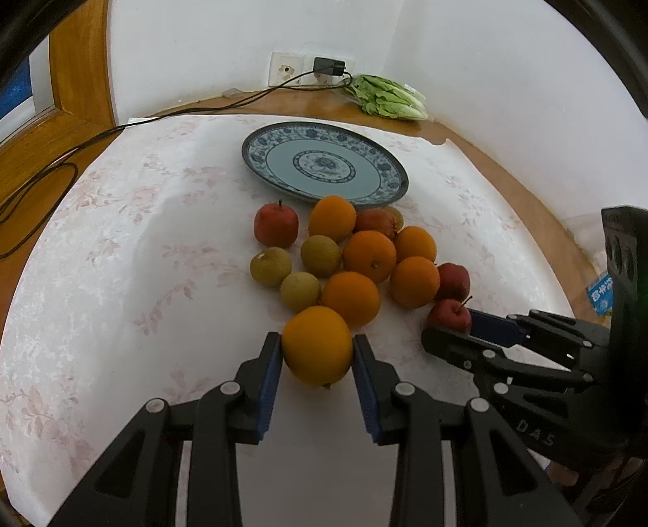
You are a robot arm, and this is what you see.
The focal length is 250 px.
Could you tell me how far apart the spot at (x=369, y=376) and the spot at (x=405, y=180) really are? Tell me briefly.
Estimated: 220 millimeters.
Could you tell me how far apart the spot at (x=305, y=298) and the spot at (x=508, y=320) really are? Tell me briefly.
Estimated: 133 millimeters.
Could you tell me how far apart the spot at (x=158, y=128) and the spot at (x=344, y=478) really are? Tell me briefly.
Estimated: 441 millimeters.
the spot at (x=344, y=478) or the spot at (x=508, y=320) nearer to camera
Tell me briefly.
The spot at (x=344, y=478) is closest.
How far back from the lens is the spot at (x=305, y=298)? Tell me briefly.
Close to 139 millimeters.
Looking at this photo, would you say the spot at (x=400, y=425) is nearer to the camera than the spot at (x=158, y=128)?
yes
